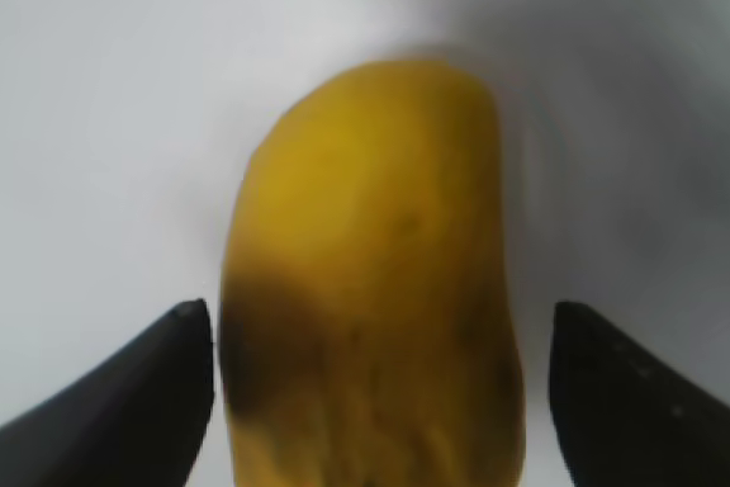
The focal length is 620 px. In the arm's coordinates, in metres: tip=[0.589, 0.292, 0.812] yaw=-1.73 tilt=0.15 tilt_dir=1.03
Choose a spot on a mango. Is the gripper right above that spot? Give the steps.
Mango: pixel (371, 302)
Where the gripper would land: (379, 363)
Gap right in the picture: about -0.001 m
Gap up in the picture: about 0.017 m
Picture right, in the arm's axes = (cos(yaw), sin(yaw)) = (cos(-1.73), sin(-1.73)) = (-0.159, -0.987)
Picture up, in the arm's axes = (-sin(yaw), cos(yaw)) = (0.987, -0.159)
Move = gap right * picture right + gap up * picture up = -0.001 * (-0.159, -0.987) + 0.017 * (0.987, -0.159) = (0.017, -0.002) m
New position = tip + move = (0.589, 0.292) + (0.017, -0.002) = (0.606, 0.290) m
Length of the move = sqrt(0.017^2 + (-0.002)^2) = 0.017 m
Lined up (within 0.02 m)? 0.017 < 0.02, so yes
